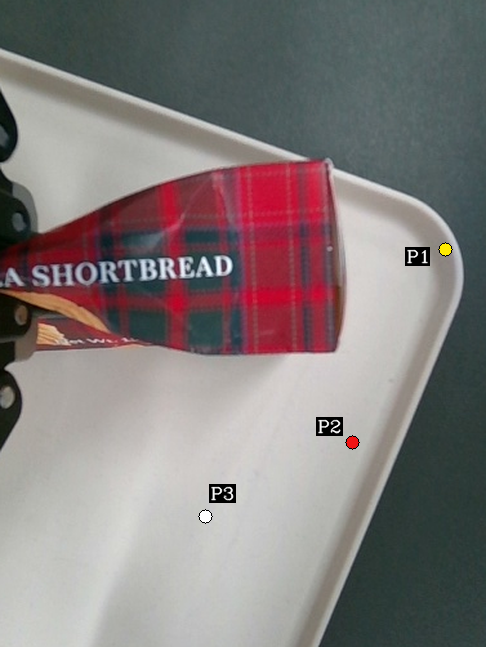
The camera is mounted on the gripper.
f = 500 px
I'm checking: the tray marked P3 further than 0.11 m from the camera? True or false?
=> True.
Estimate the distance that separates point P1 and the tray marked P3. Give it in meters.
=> 0.152 m.
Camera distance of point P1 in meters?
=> 0.208 m.
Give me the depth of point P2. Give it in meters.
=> 0.215 m.
